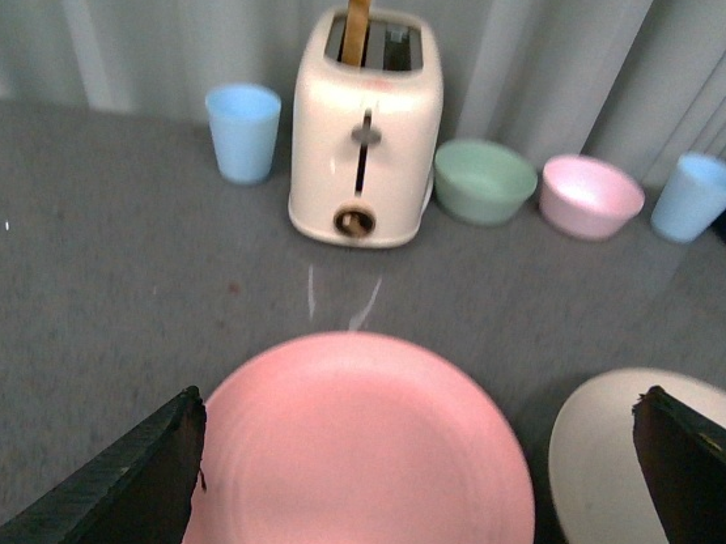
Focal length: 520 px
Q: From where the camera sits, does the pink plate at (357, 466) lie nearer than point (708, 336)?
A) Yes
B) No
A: A
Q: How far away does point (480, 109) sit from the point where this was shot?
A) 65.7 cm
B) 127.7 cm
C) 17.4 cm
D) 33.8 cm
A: A
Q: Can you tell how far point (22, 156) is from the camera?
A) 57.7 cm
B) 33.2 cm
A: A
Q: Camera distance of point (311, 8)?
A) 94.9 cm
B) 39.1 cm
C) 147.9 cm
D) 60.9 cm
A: D
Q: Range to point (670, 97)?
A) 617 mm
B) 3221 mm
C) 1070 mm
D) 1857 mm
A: A
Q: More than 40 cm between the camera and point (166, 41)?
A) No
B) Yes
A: B
